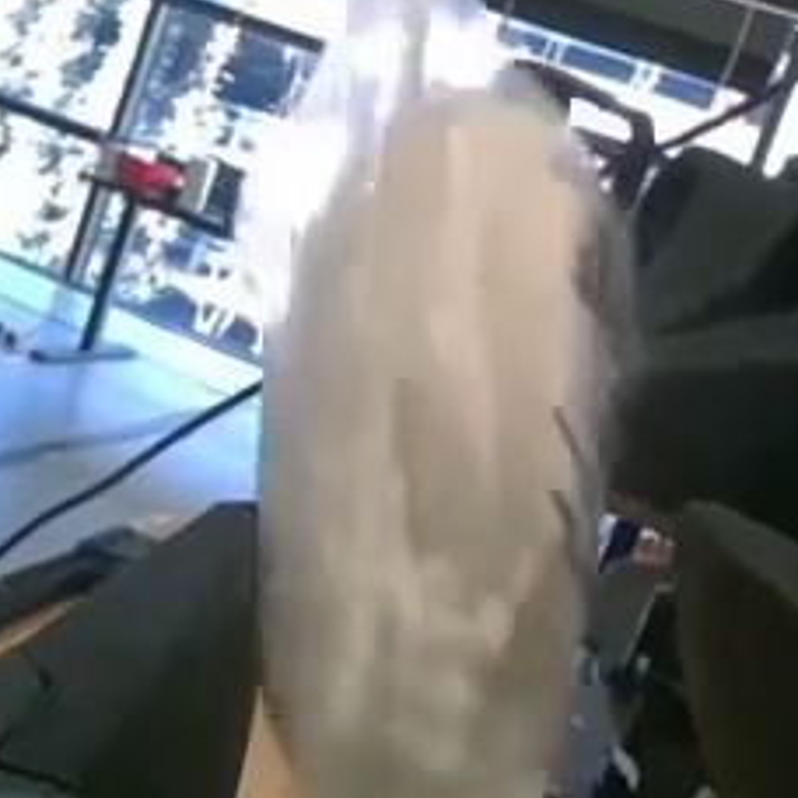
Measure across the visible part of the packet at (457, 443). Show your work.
Actual size ≈ 3.5 cm
Endpoints: (261, 451), (607, 438)
Size in pixels = √((607 − 261)² + (451 − 438)²) = 346 px
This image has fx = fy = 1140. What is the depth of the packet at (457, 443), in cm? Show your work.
Distance = focal length × actual size ÷ size in pixels = 1140 × 3.5 ÷ 346 = 11.5 cm
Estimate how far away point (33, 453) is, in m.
3.53
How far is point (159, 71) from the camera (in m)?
4.77
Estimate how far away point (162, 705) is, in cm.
7.0
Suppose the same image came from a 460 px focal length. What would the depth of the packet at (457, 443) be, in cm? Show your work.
Distance = focal length × actual size ÷ size in pixels = 460 × 3.5 ÷ 346 = 4.7 cm
